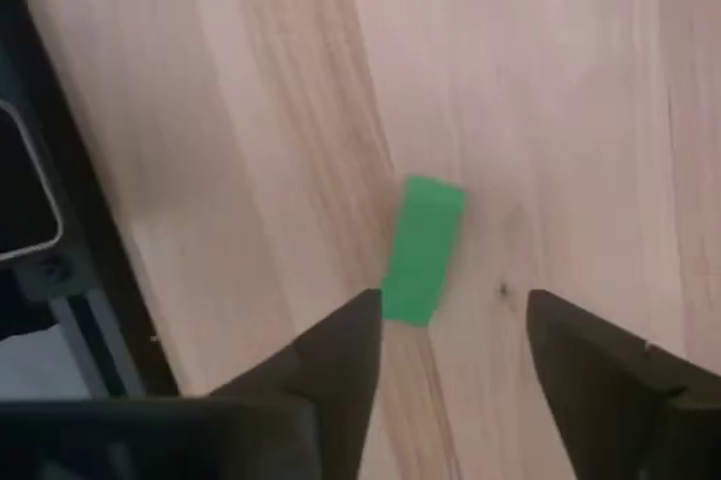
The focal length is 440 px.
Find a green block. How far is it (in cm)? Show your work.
Pixel: (433, 204)
Opposite edges: (405, 320), (439, 180)
Span in pixels = √((439 − 405)² + (320 − 180)²) = 144 px
True span ≈ 4.9 cm
Distance from the camera = focal length × true span / span in pixels = 440 × 4.9 / 144 = 15.0 cm
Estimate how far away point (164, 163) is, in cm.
14.4
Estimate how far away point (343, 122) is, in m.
0.14
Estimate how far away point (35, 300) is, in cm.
14.0
